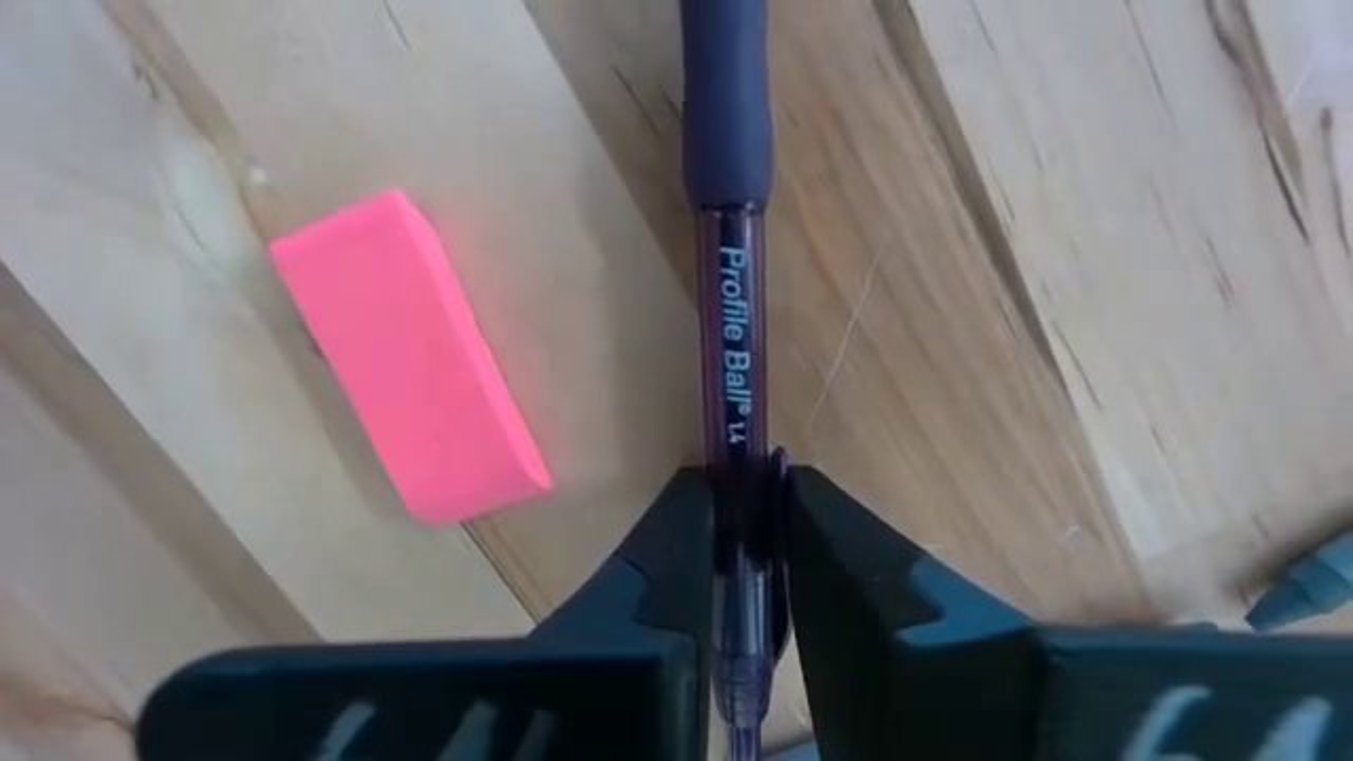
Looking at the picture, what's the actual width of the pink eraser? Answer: About 1.9 cm.
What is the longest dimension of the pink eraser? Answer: Around 4.3 cm, longest side.
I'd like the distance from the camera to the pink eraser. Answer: Maybe 8.6 cm.
